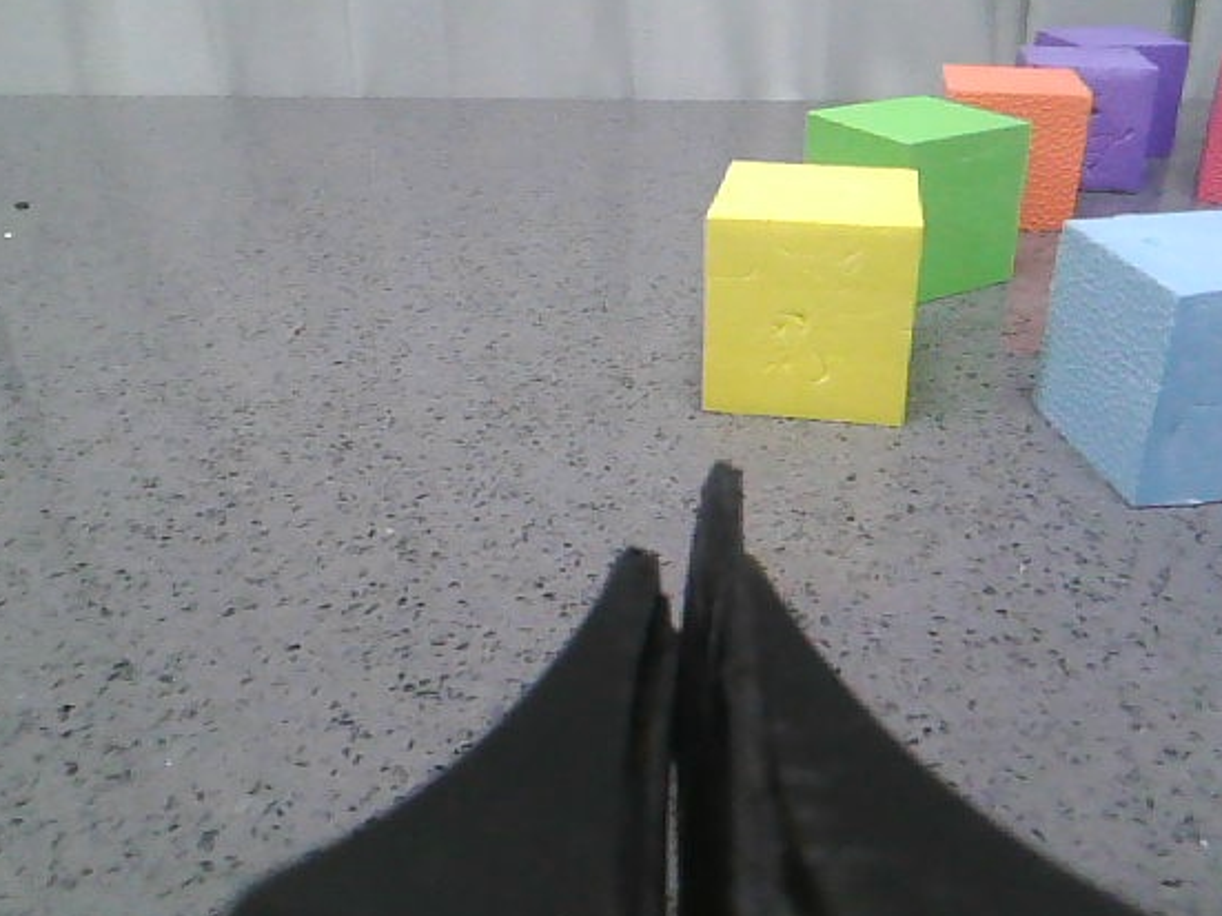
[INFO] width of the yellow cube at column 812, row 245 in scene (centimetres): 5.9
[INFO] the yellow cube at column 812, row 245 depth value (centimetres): 30.1
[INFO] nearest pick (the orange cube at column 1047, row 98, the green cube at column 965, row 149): green cube
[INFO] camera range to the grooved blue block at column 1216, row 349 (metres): 0.265
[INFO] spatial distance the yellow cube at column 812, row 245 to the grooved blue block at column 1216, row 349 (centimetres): 10.5
